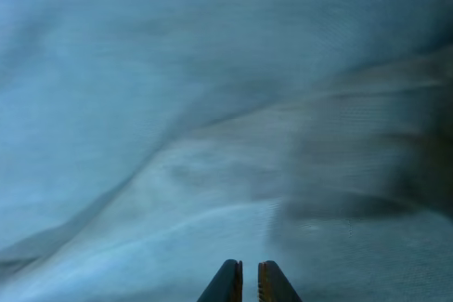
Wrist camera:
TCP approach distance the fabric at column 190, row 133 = 5.5 centimeters.
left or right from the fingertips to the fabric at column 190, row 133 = Left.
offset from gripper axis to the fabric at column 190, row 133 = Left 2.6 centimeters, up 2.9 centimeters.
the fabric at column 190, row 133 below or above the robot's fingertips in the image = Above.
